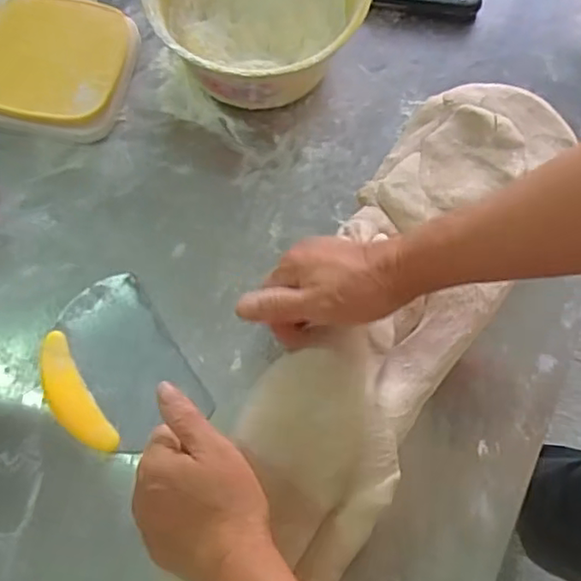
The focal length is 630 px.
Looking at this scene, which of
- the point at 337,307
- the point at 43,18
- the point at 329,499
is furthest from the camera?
the point at 43,18

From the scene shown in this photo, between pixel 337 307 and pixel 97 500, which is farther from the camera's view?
pixel 97 500

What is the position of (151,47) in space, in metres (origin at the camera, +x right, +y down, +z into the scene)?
(-0.145, -0.253, 0.644)

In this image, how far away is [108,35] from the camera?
0.621 metres

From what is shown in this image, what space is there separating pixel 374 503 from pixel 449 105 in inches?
14.14

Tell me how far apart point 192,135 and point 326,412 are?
1.018 ft

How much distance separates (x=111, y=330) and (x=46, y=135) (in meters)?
0.221

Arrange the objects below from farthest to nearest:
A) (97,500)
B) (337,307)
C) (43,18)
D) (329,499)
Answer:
(43,18) > (97,500) > (329,499) > (337,307)

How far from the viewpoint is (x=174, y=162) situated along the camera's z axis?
60.3cm

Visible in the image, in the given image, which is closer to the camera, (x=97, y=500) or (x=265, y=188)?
(x=97, y=500)

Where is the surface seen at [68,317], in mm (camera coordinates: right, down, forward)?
(-196, 24, 547)

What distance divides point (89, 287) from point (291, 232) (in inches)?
7.49

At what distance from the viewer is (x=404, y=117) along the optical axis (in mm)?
622

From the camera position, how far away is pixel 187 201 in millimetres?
581

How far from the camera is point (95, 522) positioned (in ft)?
1.667

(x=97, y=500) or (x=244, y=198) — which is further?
(x=244, y=198)

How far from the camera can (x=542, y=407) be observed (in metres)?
0.527

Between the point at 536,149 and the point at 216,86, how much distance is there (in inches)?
11.86

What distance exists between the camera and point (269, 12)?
2.029ft

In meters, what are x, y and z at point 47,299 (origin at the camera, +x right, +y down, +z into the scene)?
(-0.220, 0.008, 0.560)

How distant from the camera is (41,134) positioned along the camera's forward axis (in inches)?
24.30

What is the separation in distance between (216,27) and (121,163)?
0.530 ft

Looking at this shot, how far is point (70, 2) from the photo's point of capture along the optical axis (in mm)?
629
